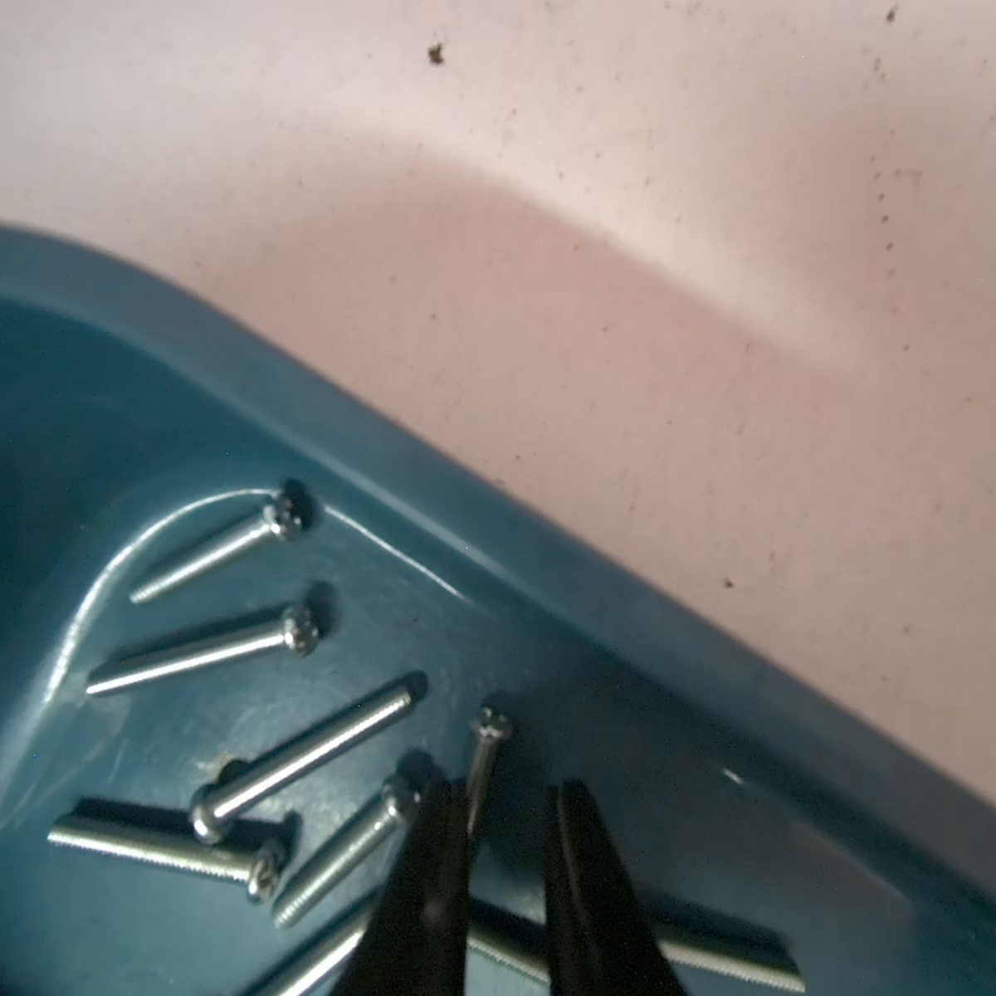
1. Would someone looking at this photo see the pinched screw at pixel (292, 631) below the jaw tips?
No
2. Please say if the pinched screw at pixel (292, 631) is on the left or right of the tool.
Left
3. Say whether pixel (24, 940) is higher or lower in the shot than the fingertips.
Lower
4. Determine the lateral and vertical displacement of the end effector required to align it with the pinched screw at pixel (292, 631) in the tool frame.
Left: 4.2 cm, up: 2.3 cm
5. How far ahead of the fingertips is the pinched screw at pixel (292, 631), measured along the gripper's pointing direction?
1.7 cm
